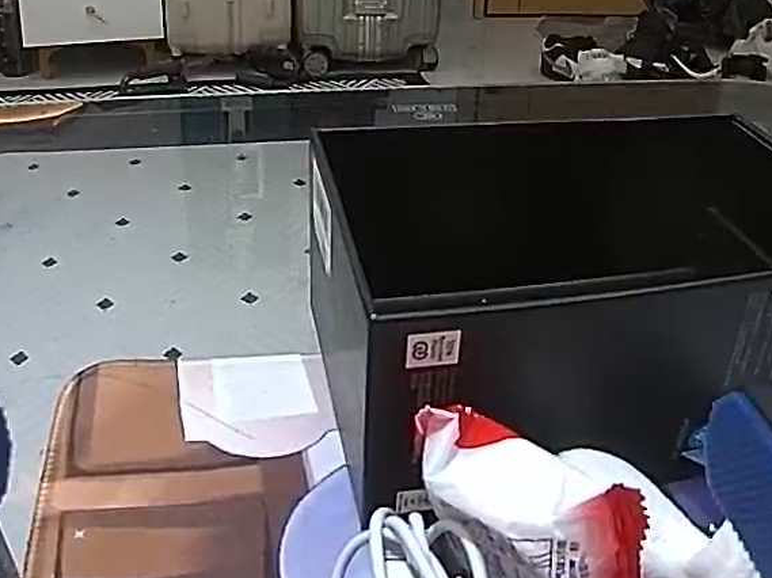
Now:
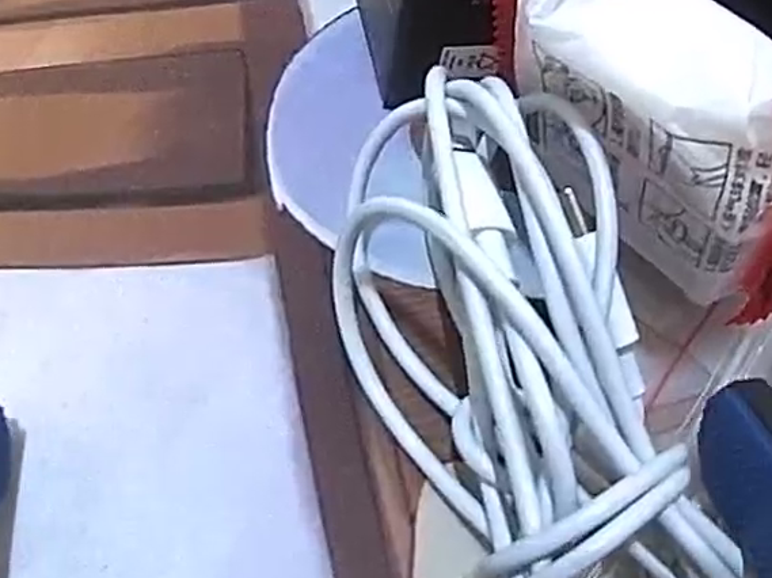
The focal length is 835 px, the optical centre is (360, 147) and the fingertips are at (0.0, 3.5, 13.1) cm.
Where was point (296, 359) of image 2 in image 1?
out of view
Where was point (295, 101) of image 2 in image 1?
[300, 531]
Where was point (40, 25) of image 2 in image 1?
[116, 478]
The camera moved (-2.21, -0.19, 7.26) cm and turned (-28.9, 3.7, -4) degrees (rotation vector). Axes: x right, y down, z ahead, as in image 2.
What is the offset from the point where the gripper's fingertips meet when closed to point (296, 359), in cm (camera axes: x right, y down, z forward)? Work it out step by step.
Match in image 1: out of view, so can't triangulate
Depth ≈ 12.8 cm
Right of the camera = (x − centre x) × depth / focal length = (296 − 360) × 12.8 / 835 = -1.0 cm
Down from the camera = (y − centre y) × depth / focal length = (359 − 147) × 12.8 / 835 = 3.2 cm
From the fingertips = (right, down, depth) − fingertips = (-1.0, 3.2, 12.8) − (0.0, 3.5, 13.1) = (-1.0, -0.3, -0.3) cm
Between the fingers? yes
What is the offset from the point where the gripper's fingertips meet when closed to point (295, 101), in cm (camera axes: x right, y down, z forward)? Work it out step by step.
Match in image 1: (300, 531)
Lens distortion: too large to triangulate
Depth ≈ 16.1 cm
Right of the camera = (x − centre x) × depth / focal length = (295 − 360) × 16.1 / 835 = -1.3 cm
Down from the camera = (y − centre y) × depth / focal length = (101 − 147) × 16.1 / 835 = -0.9 cm
From the fingertips = (right, down, depth) − fingertips = (-1.3, -0.9, 16.1) − (0.0, 3.5, 13.1) = (-1.3, -4.4, 3.0) cm
Between the fingers? no
